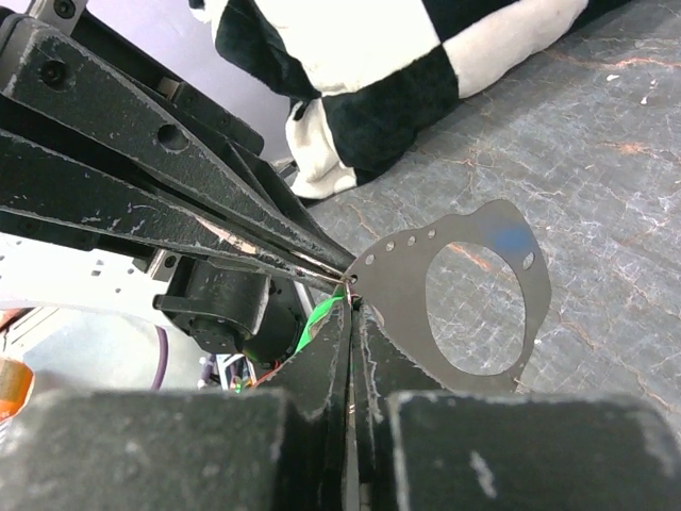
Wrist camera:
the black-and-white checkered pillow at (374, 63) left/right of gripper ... Right.
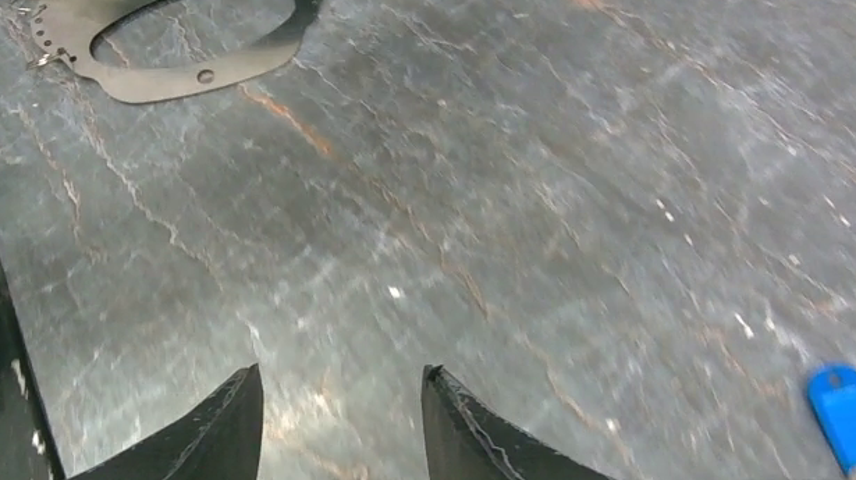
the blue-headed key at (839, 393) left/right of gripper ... Right.
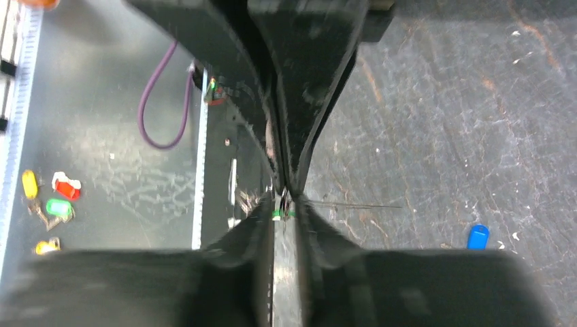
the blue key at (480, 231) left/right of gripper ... Right.
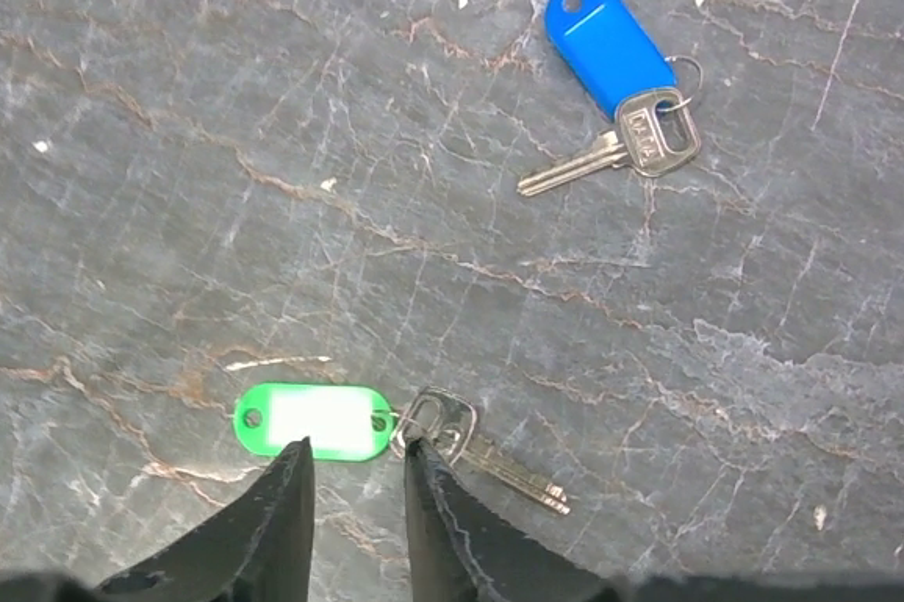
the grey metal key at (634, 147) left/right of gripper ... Right.
